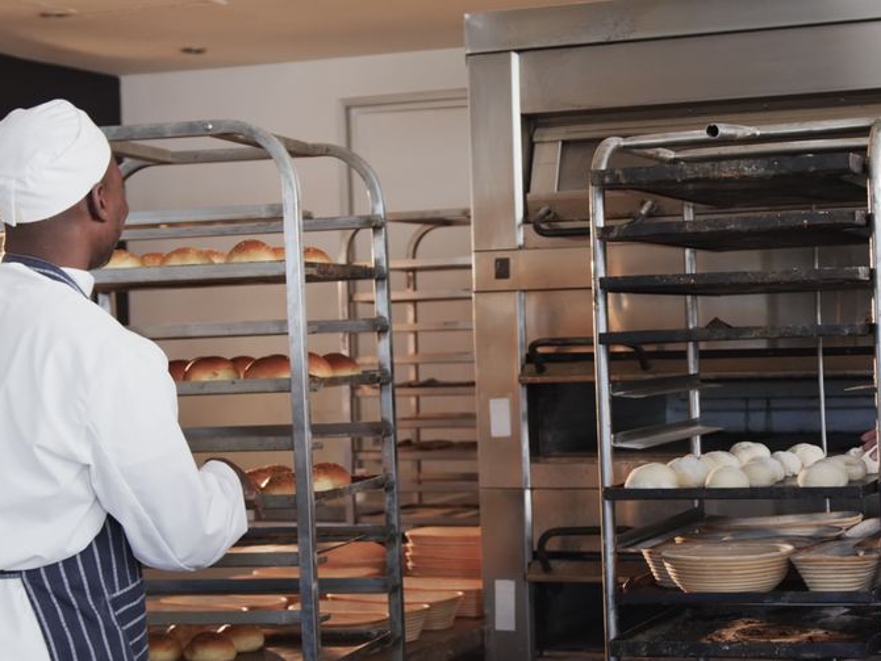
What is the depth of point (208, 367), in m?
3.56
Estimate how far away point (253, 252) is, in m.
3.54
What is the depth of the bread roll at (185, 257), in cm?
345.9
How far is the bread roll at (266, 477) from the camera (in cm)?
354.1
